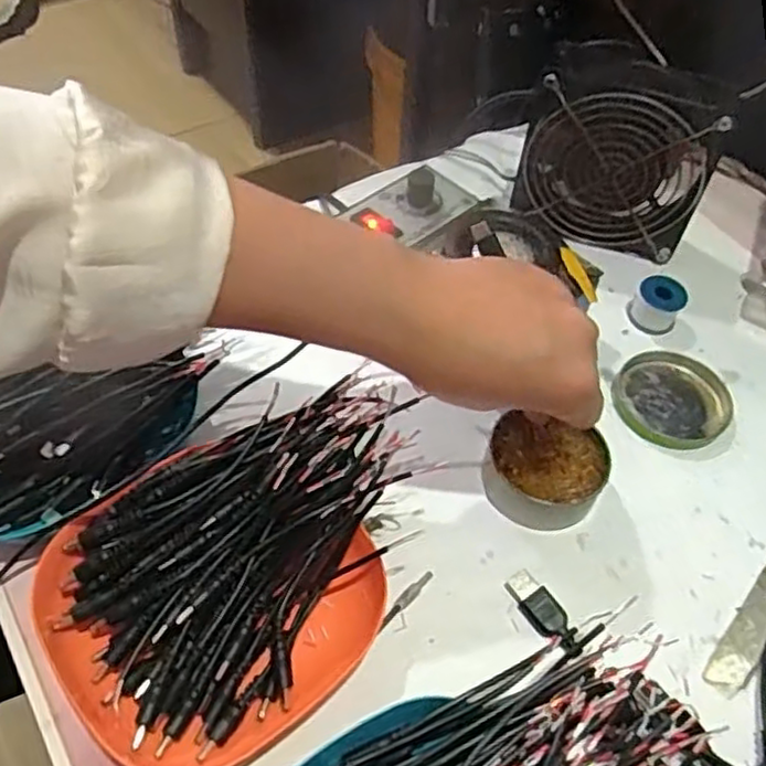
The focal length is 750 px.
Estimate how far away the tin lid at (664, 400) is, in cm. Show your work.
Edge pixels: (612, 401), (733, 401)
Real size ≈ 7.3 cm
Apparent size = 733 - 612 = 121 px
Depth = focal length × real size / apparent size = 750 × 7.3 / 121 = 45.2 cm
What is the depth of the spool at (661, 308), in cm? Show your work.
Edge pixels: (672, 277), (641, 331)
Real size ≈ 4.0 cm
Apparent size = √((672 - 641)² + (331 - 277)²) = 62 px
Depth = focal length × real size / apparent size = 750 × 4.0 / 62 = 48.4 cm
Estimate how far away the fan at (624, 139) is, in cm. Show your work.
Edge pixels: (646, 56), (567, 239)
Real size ≈ 13.0 cm
Apparent size = √((646 - 567)² + (239 - 56)²) = 199 px
Depth = focal length × real size / apparent size = 750 × 13.0 / 199 = 49.0 cm
